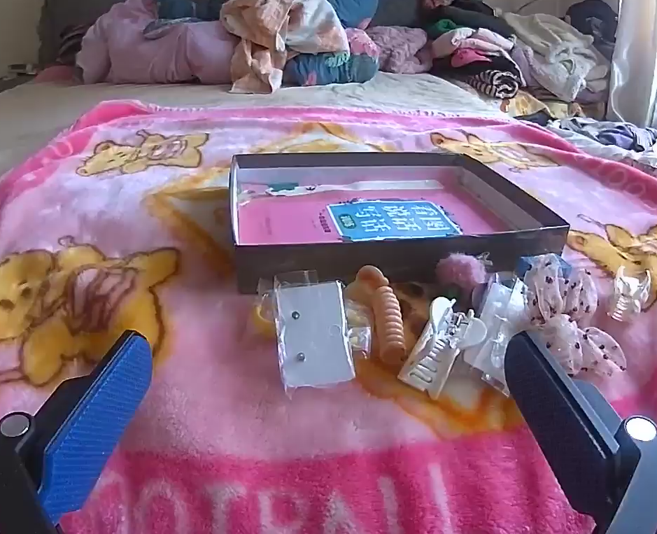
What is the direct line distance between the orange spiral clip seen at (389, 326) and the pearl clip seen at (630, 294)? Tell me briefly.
211 mm
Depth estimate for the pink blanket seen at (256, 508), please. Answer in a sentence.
Its depth is about 184 mm.
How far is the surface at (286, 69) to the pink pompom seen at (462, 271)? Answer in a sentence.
That's roughly 1161 mm.
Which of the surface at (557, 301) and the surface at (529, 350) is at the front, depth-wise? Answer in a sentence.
The closer one is the surface at (529, 350).
